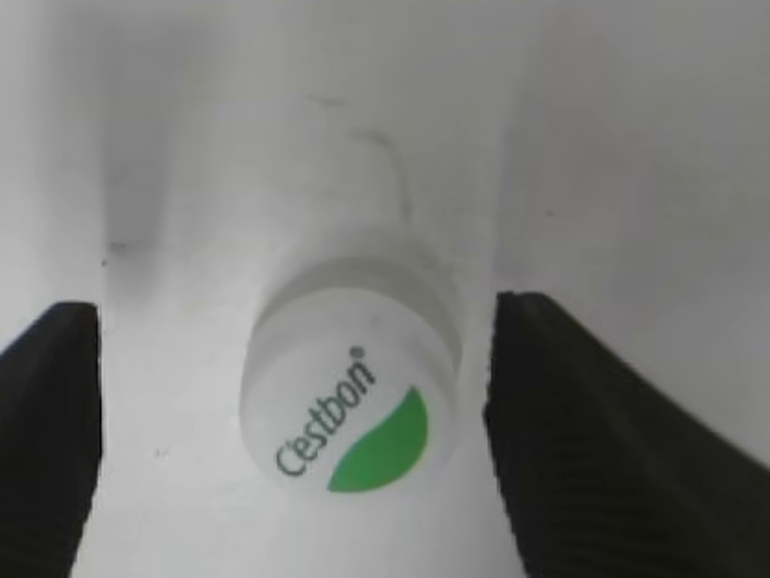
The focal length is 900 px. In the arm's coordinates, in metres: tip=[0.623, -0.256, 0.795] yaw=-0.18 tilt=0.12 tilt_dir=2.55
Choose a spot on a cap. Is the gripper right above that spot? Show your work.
Cap: at (349, 396)
Spot straight below the gripper: (298, 367)
Offset right in the image ≈ 0.007 m
Offset up in the image ≈ -0.003 m
Image right, in the arm's axes = (cos(yaw), sin(yaw)) = (cos(-0.18), sin(-0.18)) = (0.984, -0.179)
Image up, in the arm's axes = (-sin(yaw), cos(yaw)) = (0.179, 0.984)
Move = offset right · image right + offset up · image up = 0.007 · (0.984, -0.179) + (-0.003) · (0.179, 0.984) = (0.006, -0.004) m
Goal = tip + move = (0.623, -0.256) + (0.006, -0.004) = (0.629, -0.260) m
Distance to move = √(0.006² + (-0.004)²) = 0.007 m
Lined up (within 0.02 m)? 0.007 < 0.02, so yes
